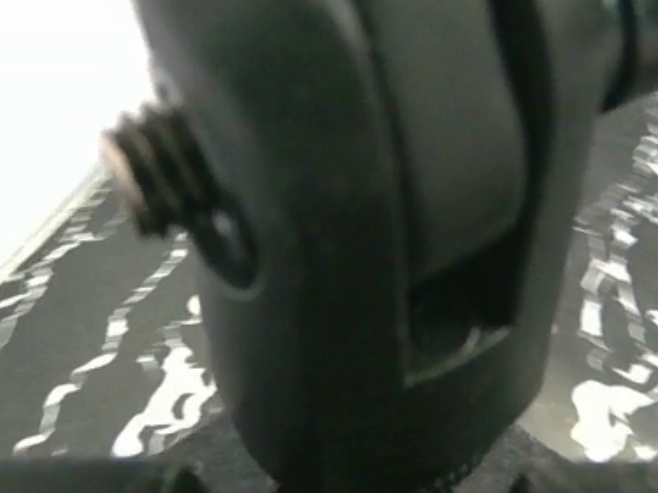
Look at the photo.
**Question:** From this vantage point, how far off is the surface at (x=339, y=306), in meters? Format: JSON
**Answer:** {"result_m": 0.059}

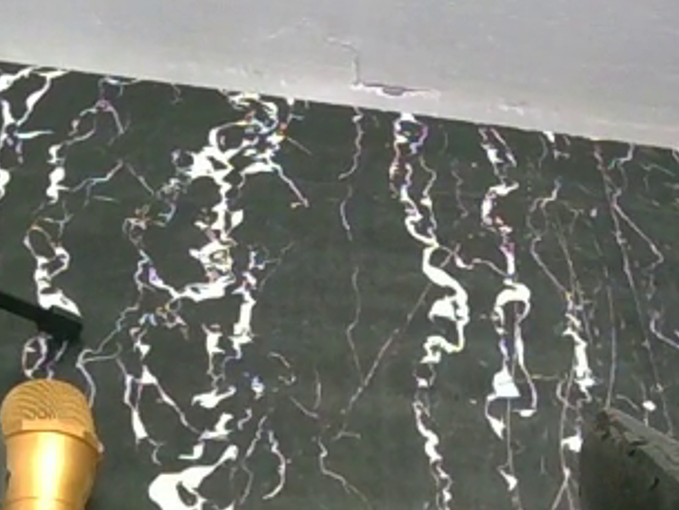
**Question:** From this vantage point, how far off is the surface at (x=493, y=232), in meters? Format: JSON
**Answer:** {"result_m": 0.616}

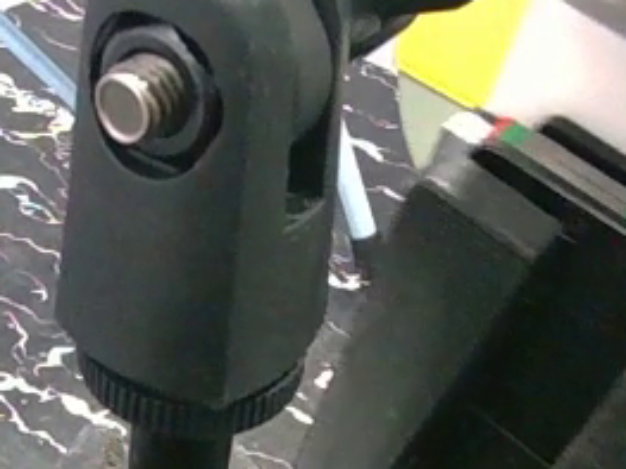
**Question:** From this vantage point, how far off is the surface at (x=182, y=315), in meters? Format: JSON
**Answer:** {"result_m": 0.087}

